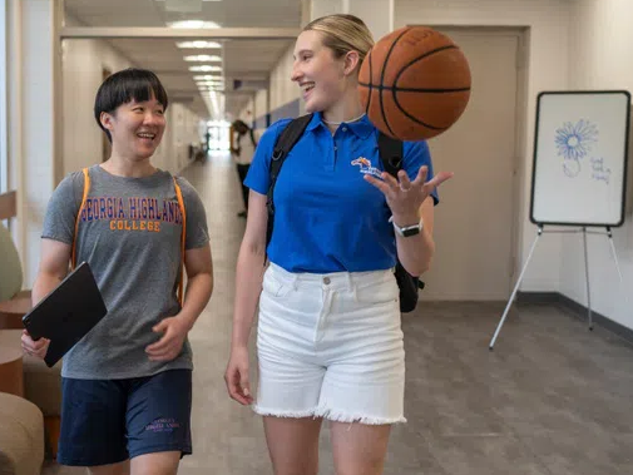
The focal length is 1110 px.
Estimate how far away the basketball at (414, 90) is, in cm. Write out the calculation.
Opposite edges: (414, 25), (414, 141)
Actual size ≈ 25.2 cm
Size in pixels = 141 - 25 = 116 px
Depth = focal length · actual size / size in pixels = 1110 · 25.2 / 116 = 241.1 cm
